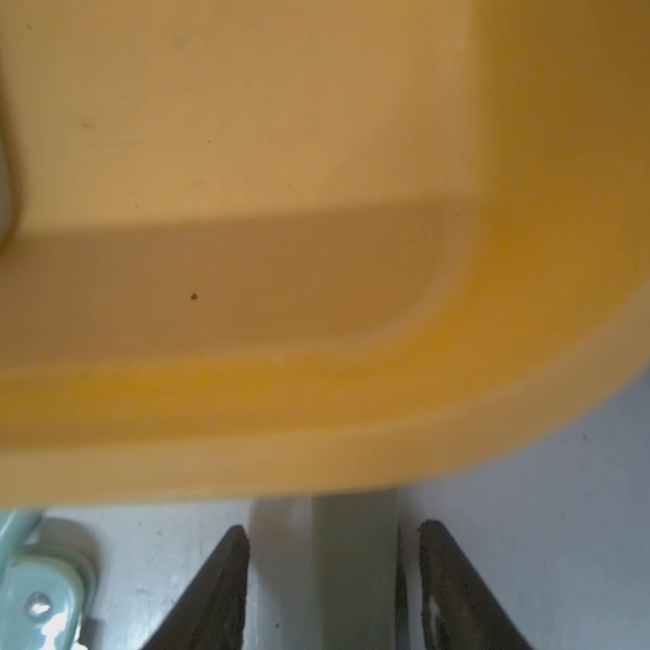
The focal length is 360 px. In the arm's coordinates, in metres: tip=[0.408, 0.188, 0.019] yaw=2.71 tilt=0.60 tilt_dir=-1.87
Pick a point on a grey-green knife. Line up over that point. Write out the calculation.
Grey-green knife: at (352, 568)
Spot straight below the gripper: (315, 540)
Error right in the image ≈ 0.009 m
Error up in the image ≈ -0.006 m
Image right, in the arm's axes = (cos(yaw), sin(yaw)) = (cos(2.71), sin(2.71)) = (-0.908, 0.418)
Image up, in the arm's axes = (-sin(yaw), cos(yaw)) = (-0.418, -0.908)
Move = error right * image right + error up * image up = 0.009 * (-0.908, 0.418) + (-0.006) * (-0.418, -0.908) = (-0.006, 0.009) m
Goal = tip + move = (0.408, 0.188) + (-0.006, 0.009) = (0.402, 0.197) m
Distance to move = sqrt((-0.006)^2 + 0.009^2) = 0.011 m
Lined up already (within 0.02 m)? 0.011 < 0.02, so yes
